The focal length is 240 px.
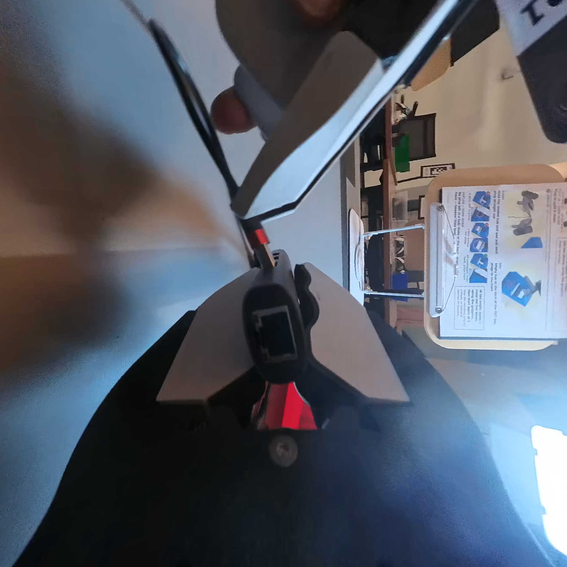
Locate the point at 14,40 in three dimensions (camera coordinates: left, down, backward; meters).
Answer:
(0.087, -0.079, -0.077)

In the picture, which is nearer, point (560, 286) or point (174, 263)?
point (174, 263)

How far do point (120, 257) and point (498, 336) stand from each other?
23.43 inches

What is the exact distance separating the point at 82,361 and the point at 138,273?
0.136 ft

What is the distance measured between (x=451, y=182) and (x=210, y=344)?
21.34 inches

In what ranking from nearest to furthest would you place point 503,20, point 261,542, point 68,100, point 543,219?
point 261,542
point 68,100
point 503,20
point 543,219

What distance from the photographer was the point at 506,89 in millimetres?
3441

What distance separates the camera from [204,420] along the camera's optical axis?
63 millimetres

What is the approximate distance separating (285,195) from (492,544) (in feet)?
0.298

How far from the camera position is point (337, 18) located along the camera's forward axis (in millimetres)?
64

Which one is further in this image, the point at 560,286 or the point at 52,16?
the point at 560,286

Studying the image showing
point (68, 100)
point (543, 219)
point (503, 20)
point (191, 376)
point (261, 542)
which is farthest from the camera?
point (543, 219)

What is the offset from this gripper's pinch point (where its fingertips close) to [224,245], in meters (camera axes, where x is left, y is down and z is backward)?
(0.040, -0.018, -0.020)

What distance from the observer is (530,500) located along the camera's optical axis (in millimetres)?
490

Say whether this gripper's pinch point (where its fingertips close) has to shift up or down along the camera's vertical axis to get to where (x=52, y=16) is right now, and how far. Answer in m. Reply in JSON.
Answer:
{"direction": "up", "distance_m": 0.087}

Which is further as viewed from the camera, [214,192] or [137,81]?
[214,192]

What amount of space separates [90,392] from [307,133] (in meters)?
0.124

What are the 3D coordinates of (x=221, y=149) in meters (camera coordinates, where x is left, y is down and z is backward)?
(0.041, -0.087, -0.155)

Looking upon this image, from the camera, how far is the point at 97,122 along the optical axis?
0.098 meters

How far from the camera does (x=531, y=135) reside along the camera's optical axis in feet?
11.100

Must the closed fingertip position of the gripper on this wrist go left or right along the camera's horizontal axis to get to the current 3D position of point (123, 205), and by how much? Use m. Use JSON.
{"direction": "left", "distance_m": 0.071}

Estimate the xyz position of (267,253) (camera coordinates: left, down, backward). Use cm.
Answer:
(0.6, -1.2, -9.3)

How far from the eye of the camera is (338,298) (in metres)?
0.101

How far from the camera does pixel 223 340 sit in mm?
80

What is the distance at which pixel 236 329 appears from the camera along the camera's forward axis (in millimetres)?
85

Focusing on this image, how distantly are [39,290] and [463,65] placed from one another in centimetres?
560.5

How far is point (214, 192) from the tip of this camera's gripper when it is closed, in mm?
69
